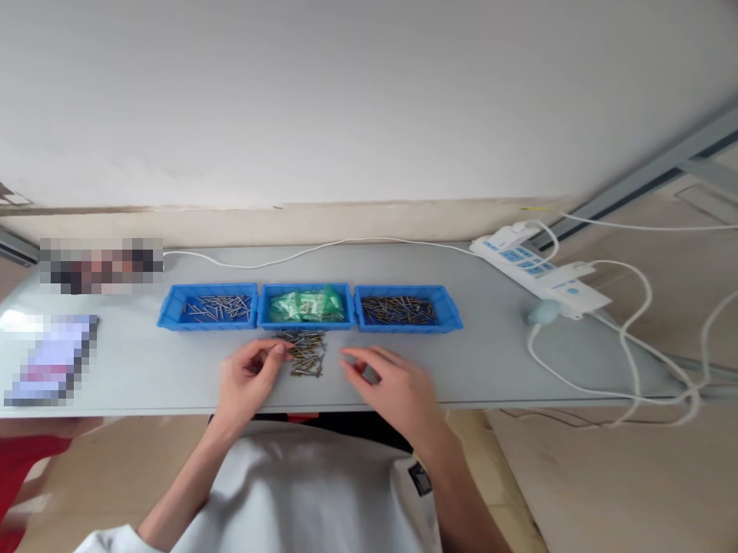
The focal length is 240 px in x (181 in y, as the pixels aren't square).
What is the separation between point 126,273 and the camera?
33.5cm

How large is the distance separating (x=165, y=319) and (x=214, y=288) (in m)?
0.098

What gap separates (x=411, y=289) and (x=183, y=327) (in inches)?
14.90

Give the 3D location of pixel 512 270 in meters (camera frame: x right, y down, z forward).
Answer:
(0.255, -0.014, 0.548)

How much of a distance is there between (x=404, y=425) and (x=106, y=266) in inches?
21.35

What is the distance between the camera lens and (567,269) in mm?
504

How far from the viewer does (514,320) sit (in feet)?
1.630

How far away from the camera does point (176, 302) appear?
32.8 cm

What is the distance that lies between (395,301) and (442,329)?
0.087 m

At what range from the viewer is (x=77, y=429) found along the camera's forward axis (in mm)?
604

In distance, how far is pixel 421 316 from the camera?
0.442 metres

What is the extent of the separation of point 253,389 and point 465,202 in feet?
1.782

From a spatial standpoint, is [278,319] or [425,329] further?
[425,329]

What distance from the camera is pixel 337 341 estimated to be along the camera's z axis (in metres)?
0.386

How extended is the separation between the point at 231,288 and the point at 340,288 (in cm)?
18.7

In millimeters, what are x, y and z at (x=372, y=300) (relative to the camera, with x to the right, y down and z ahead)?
(3, 56, 442)

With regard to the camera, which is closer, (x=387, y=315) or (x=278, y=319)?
(x=278, y=319)

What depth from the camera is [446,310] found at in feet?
1.417

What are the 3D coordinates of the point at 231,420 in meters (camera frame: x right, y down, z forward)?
(-0.153, 0.219, 0.241)

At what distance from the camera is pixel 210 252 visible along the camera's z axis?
0.449 m
